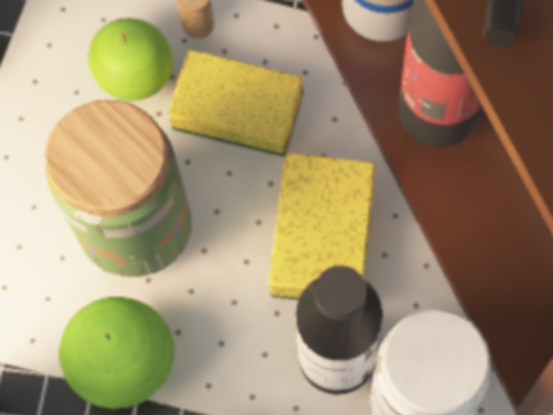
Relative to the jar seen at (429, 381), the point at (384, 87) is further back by 20.5 cm.
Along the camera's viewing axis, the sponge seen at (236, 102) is 91.9 cm out.
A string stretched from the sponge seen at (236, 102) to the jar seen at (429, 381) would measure 28.5 cm.
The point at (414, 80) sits 84.5 cm from the camera.
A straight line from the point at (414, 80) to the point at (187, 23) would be 19.4 cm long.
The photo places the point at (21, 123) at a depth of 94.5 cm.
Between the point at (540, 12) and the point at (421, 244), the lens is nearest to the point at (540, 12).
